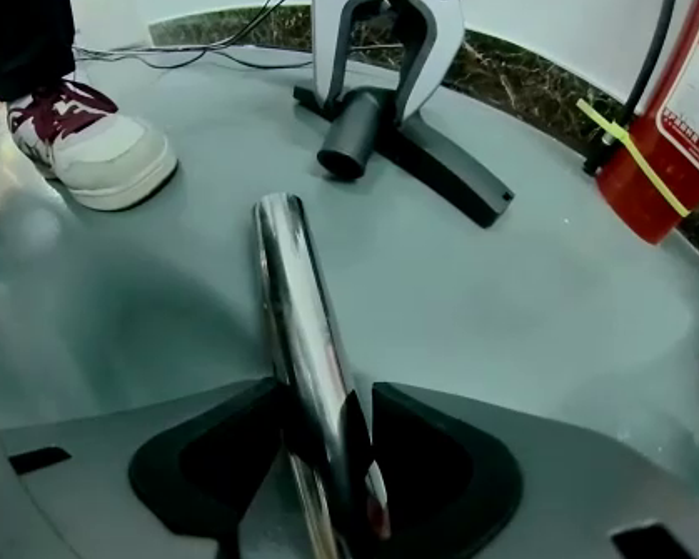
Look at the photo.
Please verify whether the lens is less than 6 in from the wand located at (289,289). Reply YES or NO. YES
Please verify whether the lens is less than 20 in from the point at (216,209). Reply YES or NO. YES
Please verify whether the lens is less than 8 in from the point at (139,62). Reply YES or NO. NO
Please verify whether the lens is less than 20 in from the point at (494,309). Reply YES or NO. YES
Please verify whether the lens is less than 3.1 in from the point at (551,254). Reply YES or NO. NO
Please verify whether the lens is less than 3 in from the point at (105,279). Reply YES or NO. NO
